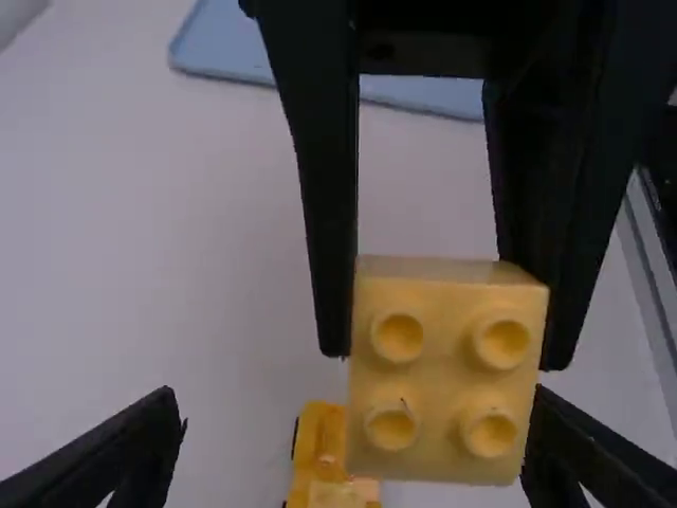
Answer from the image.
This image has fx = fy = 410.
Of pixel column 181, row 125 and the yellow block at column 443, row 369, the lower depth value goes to the yellow block at column 443, row 369.
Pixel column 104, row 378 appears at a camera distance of 28.4 centimetres.
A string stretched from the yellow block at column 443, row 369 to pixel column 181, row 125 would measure 42.7 centimetres.
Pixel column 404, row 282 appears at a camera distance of 6.4 centimetres.
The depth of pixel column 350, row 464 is 7.4 centimetres.
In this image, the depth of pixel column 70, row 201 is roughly 35.7 centimetres.
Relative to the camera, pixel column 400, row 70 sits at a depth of 11.3 centimetres.
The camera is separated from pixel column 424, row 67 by 11.0 centimetres.
